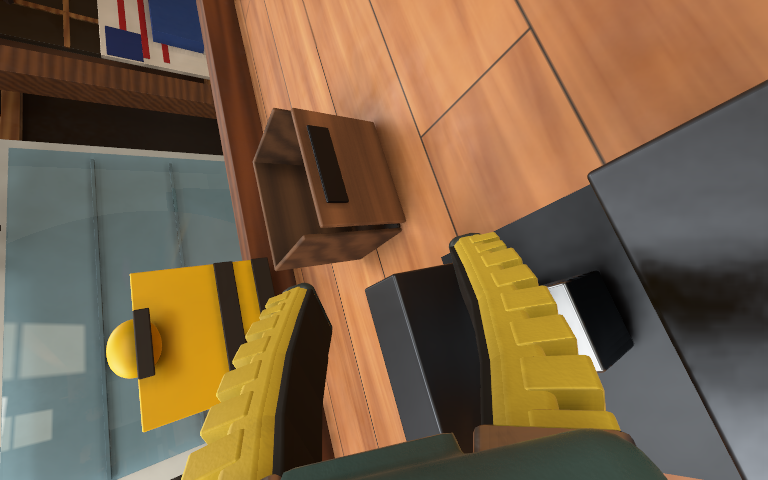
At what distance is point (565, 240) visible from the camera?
21.9 cm

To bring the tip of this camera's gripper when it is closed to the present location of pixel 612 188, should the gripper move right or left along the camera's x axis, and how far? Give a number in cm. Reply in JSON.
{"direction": "right", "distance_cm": 7.4}

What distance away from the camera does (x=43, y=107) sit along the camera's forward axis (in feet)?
6.889

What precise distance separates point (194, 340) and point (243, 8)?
2.623 ft

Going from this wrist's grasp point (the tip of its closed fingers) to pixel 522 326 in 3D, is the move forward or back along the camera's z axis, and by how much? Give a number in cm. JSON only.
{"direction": "back", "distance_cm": 6.4}

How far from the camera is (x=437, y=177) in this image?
310 millimetres

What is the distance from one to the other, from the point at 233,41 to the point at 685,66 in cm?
92.5

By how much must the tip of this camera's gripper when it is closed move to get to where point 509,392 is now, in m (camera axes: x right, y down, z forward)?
(0.023, 0.007, -0.077)

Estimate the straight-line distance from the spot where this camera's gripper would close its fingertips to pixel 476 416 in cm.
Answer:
11.6

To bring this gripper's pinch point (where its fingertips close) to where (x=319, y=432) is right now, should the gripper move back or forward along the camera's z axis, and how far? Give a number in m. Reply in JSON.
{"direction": "back", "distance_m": 0.043}

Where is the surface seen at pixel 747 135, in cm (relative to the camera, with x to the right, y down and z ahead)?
(9.2, -2.6, 7.9)

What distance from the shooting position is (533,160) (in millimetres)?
232

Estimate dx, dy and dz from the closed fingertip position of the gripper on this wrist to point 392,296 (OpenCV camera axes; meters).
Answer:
(0.004, 0.013, 0.064)

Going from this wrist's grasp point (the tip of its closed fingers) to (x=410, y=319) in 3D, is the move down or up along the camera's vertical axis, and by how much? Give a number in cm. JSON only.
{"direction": "down", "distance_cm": 2.6}

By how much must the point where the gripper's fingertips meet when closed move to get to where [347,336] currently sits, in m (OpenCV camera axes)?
(-0.059, 0.127, 0.347)

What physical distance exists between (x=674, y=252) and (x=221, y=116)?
0.828 m

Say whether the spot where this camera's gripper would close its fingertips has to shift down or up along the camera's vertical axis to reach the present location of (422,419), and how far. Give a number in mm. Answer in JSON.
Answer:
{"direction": "down", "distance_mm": 85}

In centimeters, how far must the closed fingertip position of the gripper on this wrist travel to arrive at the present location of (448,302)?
9.2

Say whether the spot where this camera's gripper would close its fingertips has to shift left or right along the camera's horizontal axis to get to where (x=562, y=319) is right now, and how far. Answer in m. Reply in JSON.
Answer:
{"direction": "right", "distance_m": 0.040}

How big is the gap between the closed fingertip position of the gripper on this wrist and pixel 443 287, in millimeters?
91
